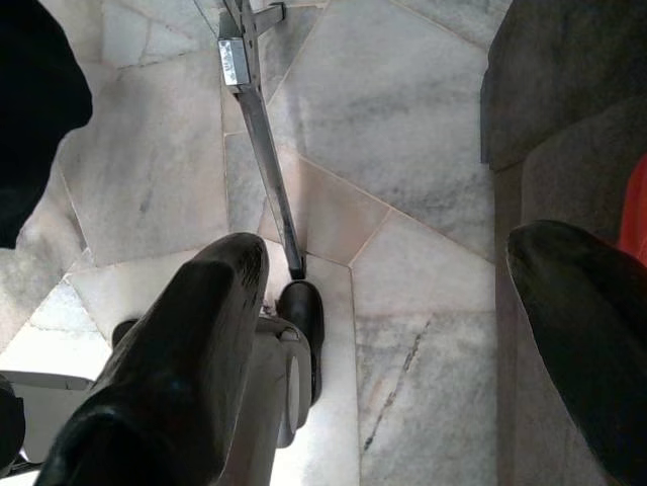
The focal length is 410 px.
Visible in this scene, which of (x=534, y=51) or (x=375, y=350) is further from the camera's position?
(x=375, y=350)

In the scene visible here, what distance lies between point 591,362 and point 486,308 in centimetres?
58.5

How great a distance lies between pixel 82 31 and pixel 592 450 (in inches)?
31.56

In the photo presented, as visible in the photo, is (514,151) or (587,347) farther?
(514,151)

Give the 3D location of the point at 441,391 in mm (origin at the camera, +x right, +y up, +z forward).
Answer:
(181, -235, 620)

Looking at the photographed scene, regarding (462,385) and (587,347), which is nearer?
(587,347)

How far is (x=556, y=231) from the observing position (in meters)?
0.086

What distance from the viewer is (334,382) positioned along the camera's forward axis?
0.626 m

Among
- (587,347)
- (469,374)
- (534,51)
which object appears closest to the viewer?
(587,347)

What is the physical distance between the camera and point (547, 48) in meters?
0.350

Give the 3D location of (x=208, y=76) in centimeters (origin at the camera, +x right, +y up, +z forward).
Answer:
(-17.7, 25.0, 63.2)

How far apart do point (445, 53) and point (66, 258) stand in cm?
67.4

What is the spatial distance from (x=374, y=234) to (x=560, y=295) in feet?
1.799

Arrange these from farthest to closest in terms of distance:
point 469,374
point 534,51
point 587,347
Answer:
point 469,374 > point 534,51 > point 587,347

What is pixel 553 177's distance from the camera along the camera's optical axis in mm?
310

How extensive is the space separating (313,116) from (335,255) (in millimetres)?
216

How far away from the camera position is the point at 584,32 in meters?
0.296

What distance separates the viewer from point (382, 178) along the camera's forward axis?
62.4cm

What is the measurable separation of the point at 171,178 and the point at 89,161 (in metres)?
0.136

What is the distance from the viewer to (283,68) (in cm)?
62.8

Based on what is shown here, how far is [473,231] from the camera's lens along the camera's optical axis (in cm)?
61.7

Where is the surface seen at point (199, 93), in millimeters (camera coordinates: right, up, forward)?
(-192, 223, 633)

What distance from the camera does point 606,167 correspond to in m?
0.259
